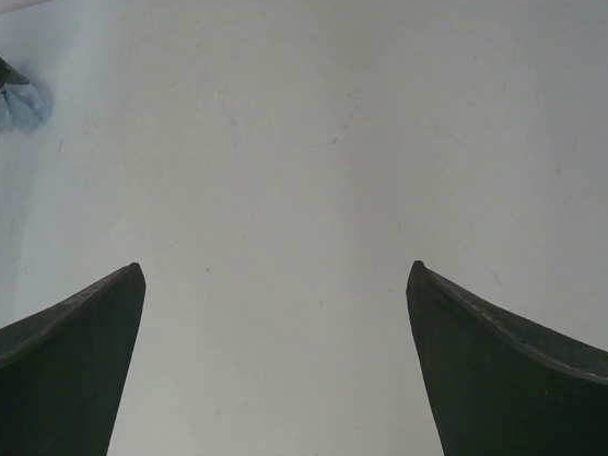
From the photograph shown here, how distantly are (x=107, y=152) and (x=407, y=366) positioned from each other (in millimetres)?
480

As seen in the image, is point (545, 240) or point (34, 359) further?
point (545, 240)

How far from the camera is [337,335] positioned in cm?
50.3

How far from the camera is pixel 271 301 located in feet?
1.741

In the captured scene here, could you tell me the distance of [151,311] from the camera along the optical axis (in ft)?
1.879

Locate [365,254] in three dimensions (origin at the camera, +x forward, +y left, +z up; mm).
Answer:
(512, -66, -28)

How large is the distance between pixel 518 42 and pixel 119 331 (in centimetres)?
53.0

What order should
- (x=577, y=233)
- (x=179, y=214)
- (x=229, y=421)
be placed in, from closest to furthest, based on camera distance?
(x=577, y=233) < (x=229, y=421) < (x=179, y=214)

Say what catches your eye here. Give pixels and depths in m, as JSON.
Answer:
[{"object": "bag", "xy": [26, 103], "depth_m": 0.665}]

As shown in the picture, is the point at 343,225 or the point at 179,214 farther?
the point at 179,214

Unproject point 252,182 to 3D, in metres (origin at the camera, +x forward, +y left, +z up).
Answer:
(0.569, 0.064, 0.056)

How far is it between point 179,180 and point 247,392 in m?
0.273

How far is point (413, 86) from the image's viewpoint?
1.758 feet

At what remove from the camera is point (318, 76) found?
1.882 ft

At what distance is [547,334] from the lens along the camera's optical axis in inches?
3.76

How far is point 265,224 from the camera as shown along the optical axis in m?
0.552

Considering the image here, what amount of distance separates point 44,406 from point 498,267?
17.95 inches

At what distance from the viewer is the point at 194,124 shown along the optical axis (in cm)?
61.3
